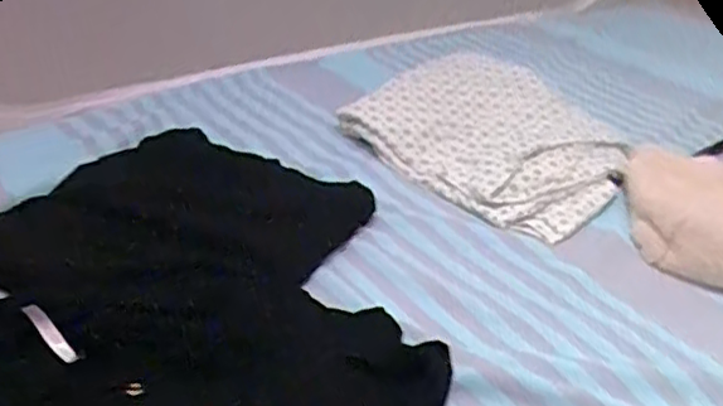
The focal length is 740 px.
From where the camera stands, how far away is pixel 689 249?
0.744 metres

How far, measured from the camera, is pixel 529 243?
770 mm

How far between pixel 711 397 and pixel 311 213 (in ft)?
1.400

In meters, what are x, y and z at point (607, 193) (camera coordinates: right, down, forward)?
(0.289, -0.011, 0.868)

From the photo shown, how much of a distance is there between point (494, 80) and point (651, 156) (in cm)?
22.8

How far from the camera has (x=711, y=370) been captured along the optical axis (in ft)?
2.050

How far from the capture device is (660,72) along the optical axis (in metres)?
1.344

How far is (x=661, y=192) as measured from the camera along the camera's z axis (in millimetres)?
835

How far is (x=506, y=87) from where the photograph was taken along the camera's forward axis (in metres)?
1.000

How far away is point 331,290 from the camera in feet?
2.164

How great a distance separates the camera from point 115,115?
90.2 cm

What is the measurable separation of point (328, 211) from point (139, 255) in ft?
0.665

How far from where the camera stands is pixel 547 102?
97.8cm

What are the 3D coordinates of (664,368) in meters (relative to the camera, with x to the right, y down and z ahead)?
(0.253, 0.139, 0.619)

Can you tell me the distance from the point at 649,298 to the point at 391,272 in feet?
0.842

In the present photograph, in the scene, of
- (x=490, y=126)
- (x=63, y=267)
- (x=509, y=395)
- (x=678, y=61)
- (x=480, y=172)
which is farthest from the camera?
(x=678, y=61)

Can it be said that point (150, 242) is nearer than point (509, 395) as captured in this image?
No

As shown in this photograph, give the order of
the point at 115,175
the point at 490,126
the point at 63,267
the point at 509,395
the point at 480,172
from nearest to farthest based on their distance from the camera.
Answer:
1. the point at 509,395
2. the point at 63,267
3. the point at 115,175
4. the point at 480,172
5. the point at 490,126

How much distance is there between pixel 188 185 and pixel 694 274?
52.0 cm

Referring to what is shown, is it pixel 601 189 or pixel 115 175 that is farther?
pixel 601 189

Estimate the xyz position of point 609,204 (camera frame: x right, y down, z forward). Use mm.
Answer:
(286, 2, 855)

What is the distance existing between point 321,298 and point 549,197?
0.318 m

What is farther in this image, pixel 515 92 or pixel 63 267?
pixel 515 92
